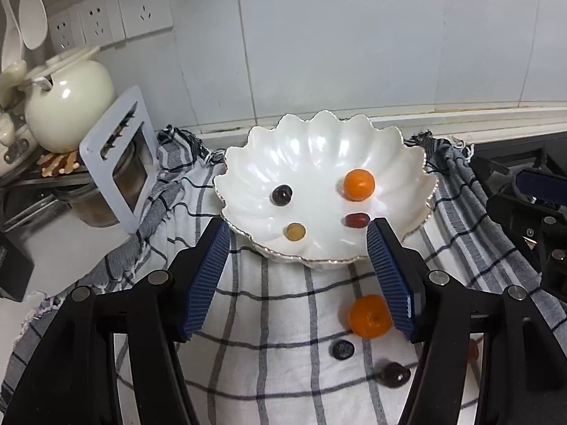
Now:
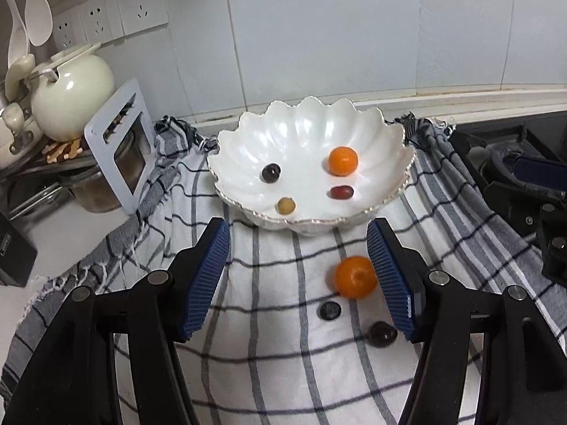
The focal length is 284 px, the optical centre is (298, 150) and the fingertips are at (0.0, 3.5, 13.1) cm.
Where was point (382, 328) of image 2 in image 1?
[396, 370]
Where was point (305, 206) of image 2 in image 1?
[316, 233]
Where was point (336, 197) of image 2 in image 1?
[351, 225]
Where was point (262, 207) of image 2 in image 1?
[272, 234]
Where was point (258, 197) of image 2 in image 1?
[267, 222]
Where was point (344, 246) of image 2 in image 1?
[358, 280]
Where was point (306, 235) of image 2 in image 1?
[320, 271]
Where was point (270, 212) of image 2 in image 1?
[280, 240]
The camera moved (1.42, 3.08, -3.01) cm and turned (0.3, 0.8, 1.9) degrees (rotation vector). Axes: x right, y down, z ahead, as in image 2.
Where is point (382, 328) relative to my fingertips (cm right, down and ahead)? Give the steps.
Match in image 1: (396, 370)
Lens distortion: too large to triangulate
Estimated depth ~ 21.6 cm
Right of the camera ~ 7.8 cm
Down from the camera ~ 16.5 cm
Offset = (right, down, depth) - fingertips = (7.8, 16.5, 21.6) - (0.0, 3.5, 13.1) = (7.8, 13.0, 8.5) cm
Is that point where the fingertips would close? no
